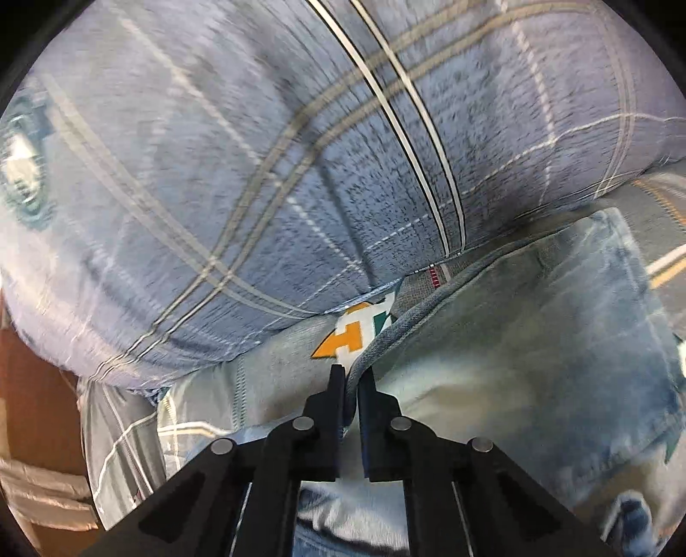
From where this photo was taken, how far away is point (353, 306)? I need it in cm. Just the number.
19.4

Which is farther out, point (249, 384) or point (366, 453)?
point (249, 384)

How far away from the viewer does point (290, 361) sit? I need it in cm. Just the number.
20.4

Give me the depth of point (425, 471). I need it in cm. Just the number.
5.6

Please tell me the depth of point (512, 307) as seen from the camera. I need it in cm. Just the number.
14.2

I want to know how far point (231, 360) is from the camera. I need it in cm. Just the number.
24.9

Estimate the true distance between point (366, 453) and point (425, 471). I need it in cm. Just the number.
2.0

